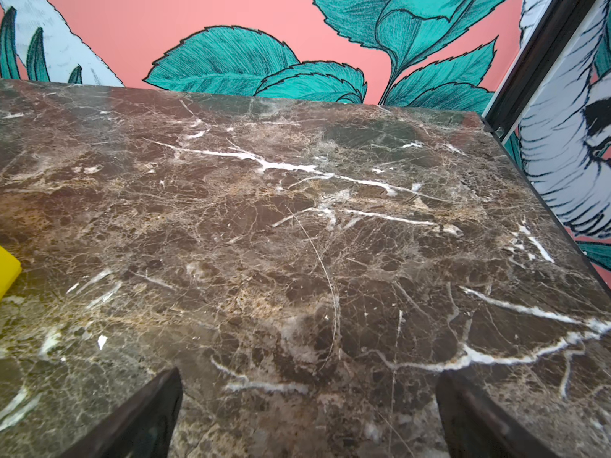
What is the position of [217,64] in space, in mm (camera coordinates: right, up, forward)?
(-128, 221, 374)

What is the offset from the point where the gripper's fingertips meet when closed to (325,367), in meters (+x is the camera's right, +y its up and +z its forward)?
(0.011, -0.027, 0.061)

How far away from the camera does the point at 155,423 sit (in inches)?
3.15

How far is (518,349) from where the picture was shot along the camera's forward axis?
16.8 cm

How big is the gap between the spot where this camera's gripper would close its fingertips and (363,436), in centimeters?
7.2

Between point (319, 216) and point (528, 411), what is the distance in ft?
0.593

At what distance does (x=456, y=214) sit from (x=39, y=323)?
0.330 m

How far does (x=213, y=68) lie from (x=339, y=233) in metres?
0.317

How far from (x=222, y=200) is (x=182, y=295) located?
0.091m

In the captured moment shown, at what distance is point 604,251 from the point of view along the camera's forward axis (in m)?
0.271

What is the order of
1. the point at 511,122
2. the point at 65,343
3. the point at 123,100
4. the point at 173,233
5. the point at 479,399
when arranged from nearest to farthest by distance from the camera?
the point at 479,399, the point at 65,343, the point at 173,233, the point at 123,100, the point at 511,122

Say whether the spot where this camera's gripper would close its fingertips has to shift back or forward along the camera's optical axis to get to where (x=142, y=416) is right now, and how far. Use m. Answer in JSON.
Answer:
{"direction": "back", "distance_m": 0.021}

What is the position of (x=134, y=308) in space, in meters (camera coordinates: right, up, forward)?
(-0.114, -0.049, 0.170)

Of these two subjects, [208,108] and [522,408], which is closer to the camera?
[522,408]

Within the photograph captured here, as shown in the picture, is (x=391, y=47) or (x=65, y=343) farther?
(x=391, y=47)

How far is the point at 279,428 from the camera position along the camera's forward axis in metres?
0.135

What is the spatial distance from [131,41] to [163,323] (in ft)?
1.257

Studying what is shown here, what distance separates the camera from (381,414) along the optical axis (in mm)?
142

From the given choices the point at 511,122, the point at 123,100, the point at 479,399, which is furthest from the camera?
the point at 511,122

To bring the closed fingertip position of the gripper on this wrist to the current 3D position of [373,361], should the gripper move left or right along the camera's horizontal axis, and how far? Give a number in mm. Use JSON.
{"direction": "right", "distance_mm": 41}

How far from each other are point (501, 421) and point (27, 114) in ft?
1.579

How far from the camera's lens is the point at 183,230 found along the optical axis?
8.36 inches

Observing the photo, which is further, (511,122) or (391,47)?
(511,122)

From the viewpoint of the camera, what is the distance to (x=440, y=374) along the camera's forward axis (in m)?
0.157

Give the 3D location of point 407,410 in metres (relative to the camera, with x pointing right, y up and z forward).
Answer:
(0.057, -0.096, 0.143)

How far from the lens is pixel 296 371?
15.2 cm

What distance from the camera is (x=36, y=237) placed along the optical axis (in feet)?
0.655
